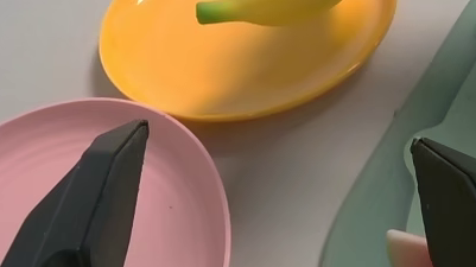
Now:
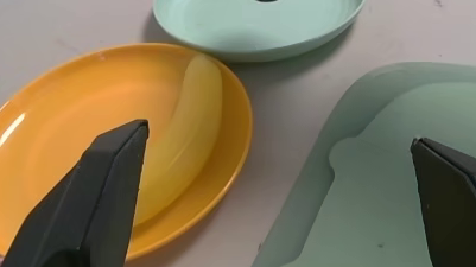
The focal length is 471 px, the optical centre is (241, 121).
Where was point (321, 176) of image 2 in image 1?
[467, 47]
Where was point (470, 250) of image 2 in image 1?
on the gripper
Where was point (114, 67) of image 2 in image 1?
out of view
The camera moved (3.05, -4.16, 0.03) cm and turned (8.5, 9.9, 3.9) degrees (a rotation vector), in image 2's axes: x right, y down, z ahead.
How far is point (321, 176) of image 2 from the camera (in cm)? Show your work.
In image 1: (467, 47)
Lens distortion: small
With the camera's turn undone = (467, 47) rotated by (-8.5, -9.9, -3.9) degrees = (369, 109)
Shift in y = 109 - 176 = -67 px
Pixels from centre = 109 - 121 = -12 px
Depth = (focal length * move down - pixels from centre * move ahead) / shift = (471 * (-4.16) - (-12) * 0.03) / (-67) = (-1959.36 - (-0.36)) / (-67) = -1959 / (-67) = 29.2 cm
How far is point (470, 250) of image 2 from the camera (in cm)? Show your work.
In image 1: it moves with the camera, so can't triangulate
Depth by eye: about 9.3 cm
